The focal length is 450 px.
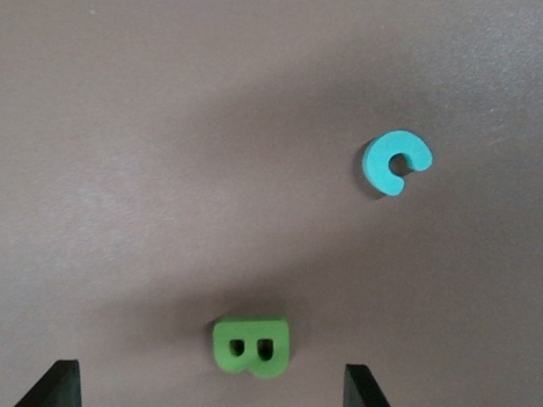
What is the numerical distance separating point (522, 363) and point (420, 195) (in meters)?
0.085

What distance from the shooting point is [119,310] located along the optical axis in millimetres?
187

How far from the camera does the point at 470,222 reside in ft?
0.622

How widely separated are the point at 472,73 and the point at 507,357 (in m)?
0.119

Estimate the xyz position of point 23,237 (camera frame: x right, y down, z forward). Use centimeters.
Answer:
(-10.6, 1.4, 18.3)

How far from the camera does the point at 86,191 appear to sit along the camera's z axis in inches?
7.20

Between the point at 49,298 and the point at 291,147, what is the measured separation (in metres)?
0.122

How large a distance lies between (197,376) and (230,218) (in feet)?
0.231

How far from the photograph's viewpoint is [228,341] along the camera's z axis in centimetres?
18.3

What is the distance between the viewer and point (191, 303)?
0.618 ft

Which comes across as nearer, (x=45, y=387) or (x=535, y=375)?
(x=45, y=387)

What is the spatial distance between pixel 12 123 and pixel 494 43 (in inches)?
7.79

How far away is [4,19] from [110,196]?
83 mm

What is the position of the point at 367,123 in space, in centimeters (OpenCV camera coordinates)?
(3.8, -3.2, 18.5)

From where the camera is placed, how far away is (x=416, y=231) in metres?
0.189

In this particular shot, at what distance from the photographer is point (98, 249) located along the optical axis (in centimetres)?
18.5

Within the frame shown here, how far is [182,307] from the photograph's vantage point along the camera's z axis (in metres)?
0.188

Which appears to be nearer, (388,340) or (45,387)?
(45,387)

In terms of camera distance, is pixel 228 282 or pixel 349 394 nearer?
pixel 349 394

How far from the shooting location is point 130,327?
18.8cm

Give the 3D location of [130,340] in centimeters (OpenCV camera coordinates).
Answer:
(-6.1, 5.9, 18.9)
